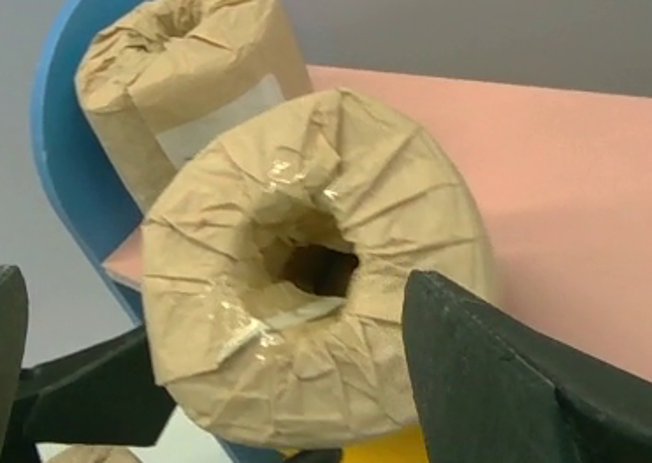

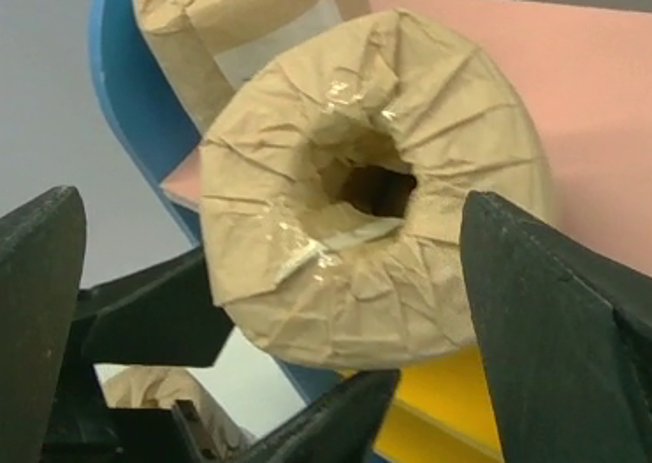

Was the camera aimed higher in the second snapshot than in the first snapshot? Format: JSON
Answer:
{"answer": "no"}
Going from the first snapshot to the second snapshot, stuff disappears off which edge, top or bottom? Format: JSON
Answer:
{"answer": "top"}
